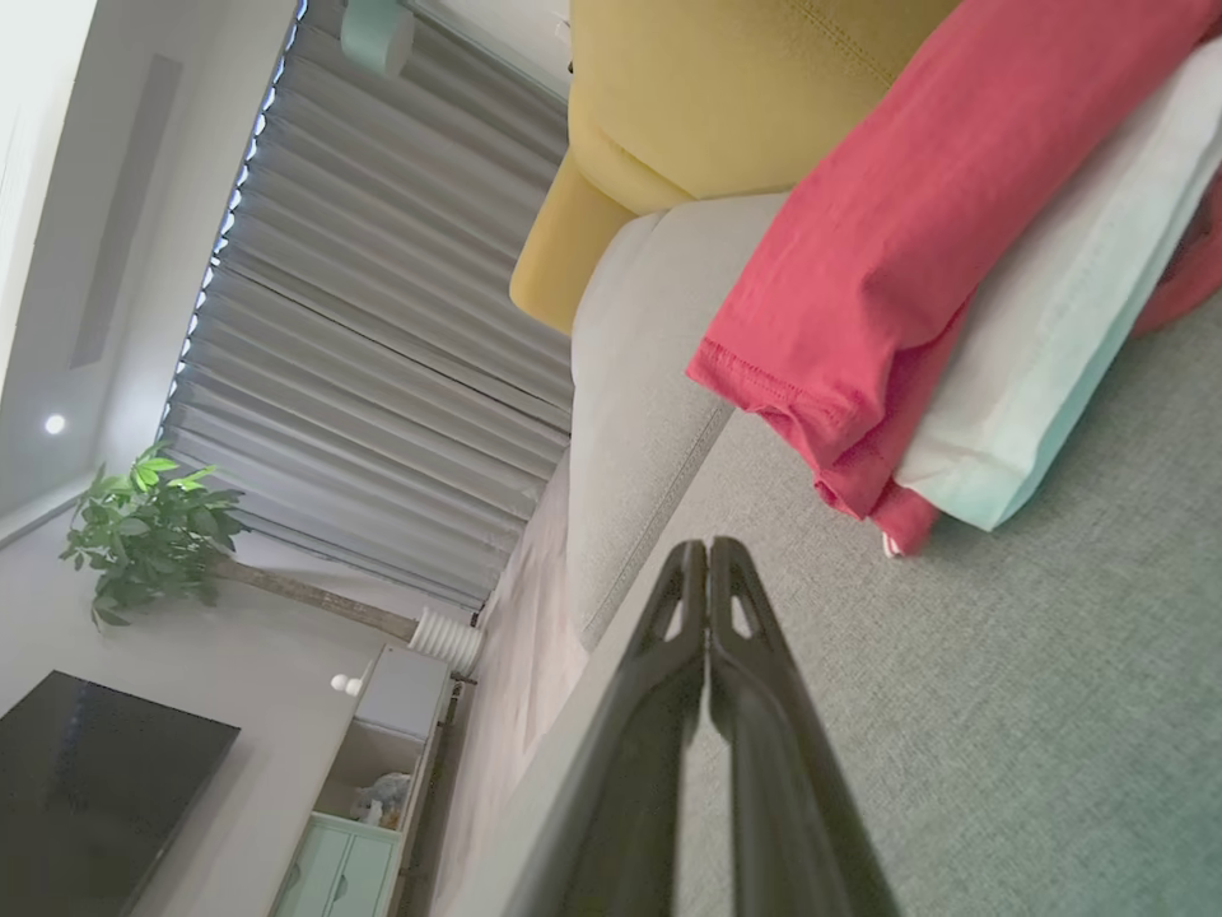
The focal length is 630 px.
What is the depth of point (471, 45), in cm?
300.4
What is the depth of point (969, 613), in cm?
17.2
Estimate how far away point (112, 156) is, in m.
2.575
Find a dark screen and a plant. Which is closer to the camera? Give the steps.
Dark screen: pixel (51, 789), depth ≈ 198.5 cm
Plant: pixel (145, 530), depth ≈ 270.9 cm
Depths: 198.5 < 270.9
Closer to the camera: dark screen
